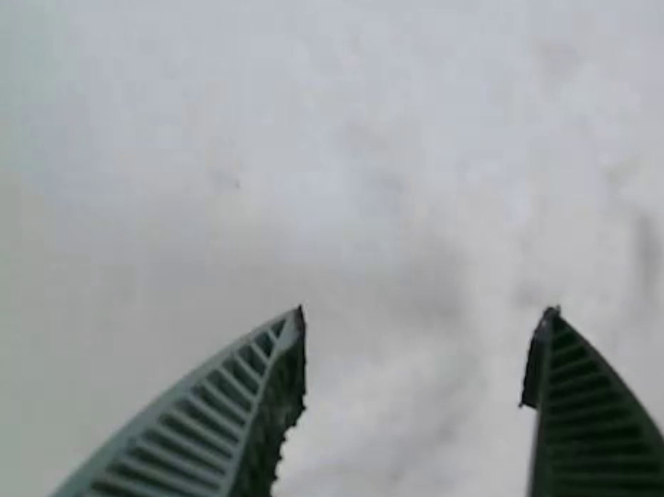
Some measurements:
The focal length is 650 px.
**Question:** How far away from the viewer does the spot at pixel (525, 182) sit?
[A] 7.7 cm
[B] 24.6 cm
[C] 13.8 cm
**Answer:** [C]

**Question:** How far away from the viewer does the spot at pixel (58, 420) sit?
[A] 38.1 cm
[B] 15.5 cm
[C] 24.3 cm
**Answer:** [B]

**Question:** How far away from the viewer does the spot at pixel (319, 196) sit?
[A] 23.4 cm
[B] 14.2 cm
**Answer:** [B]

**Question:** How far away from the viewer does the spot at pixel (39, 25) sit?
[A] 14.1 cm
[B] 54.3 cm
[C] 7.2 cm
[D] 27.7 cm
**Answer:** [A]

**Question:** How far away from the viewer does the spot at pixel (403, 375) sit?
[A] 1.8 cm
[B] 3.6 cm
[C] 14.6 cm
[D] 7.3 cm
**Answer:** [C]

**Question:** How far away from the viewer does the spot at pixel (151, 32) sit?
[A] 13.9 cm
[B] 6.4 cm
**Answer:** [A]

